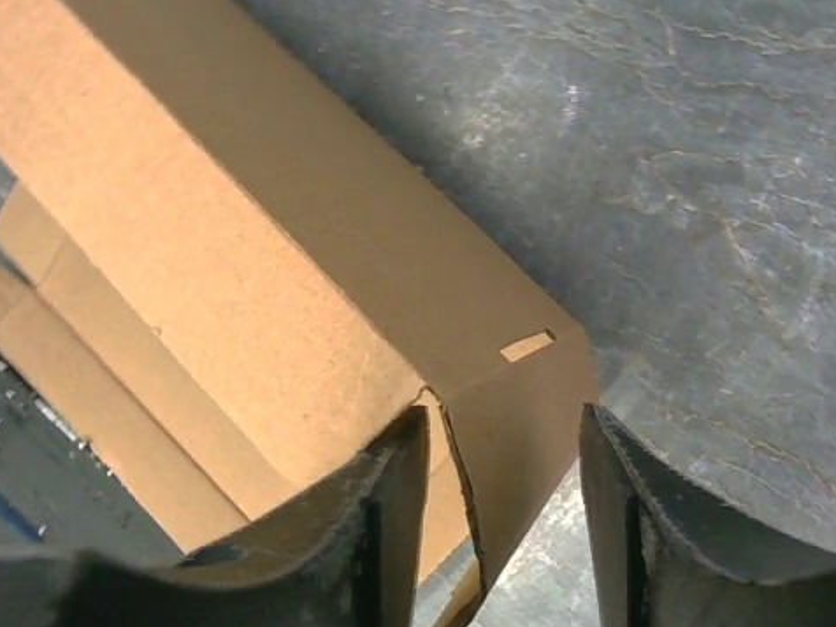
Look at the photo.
How far forward along the gripper's axis does the box at pixel x=266, y=257 sit relative to the gripper's fingertips?

3.1 cm

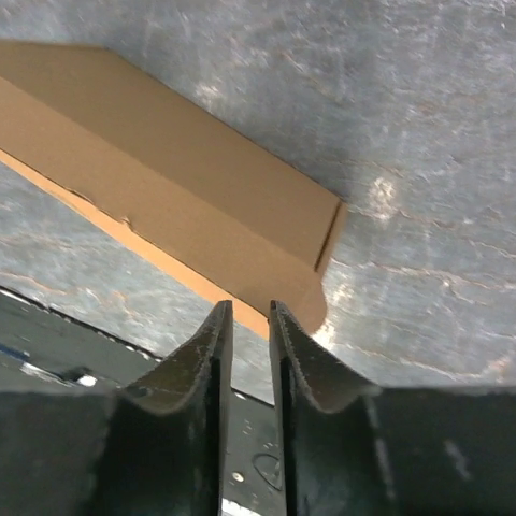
How far forward along the gripper's axis does the box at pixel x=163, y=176 sit relative to the gripper's fingertips?

6.6 cm

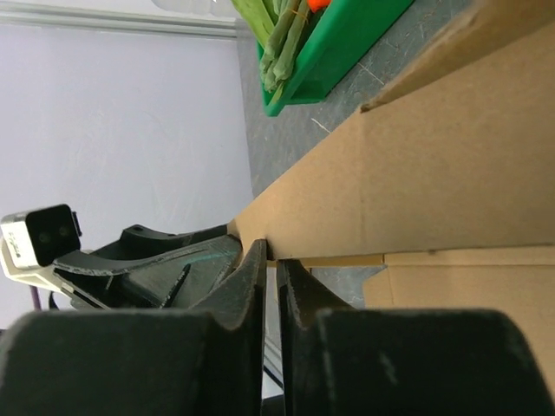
How far forward along the gripper's axis does the green plastic crate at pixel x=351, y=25 sit relative to the gripper's fingertips?

16.3 cm

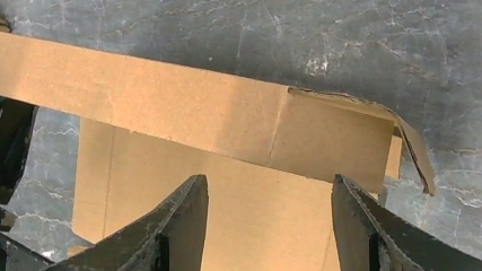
How far forward along the gripper's axis does the box at pixel x=270, y=145 sit relative to the gripper's fingertips?

1.8 cm

